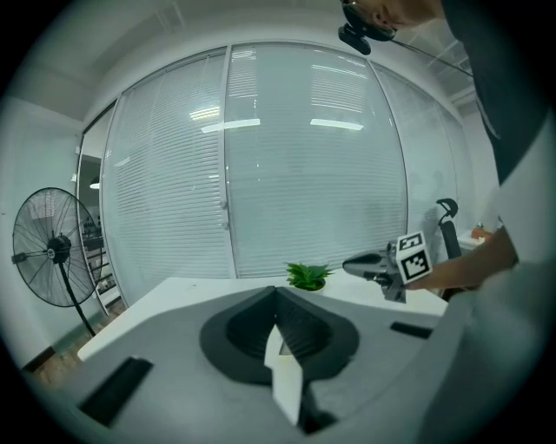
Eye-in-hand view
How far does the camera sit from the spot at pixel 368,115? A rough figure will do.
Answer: 58 centimetres.
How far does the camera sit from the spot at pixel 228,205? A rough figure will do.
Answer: 58 centimetres.
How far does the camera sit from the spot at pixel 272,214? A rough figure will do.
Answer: 60 centimetres.
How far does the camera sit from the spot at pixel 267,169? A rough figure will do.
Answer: 58 centimetres.
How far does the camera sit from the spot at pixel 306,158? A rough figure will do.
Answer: 59 centimetres.
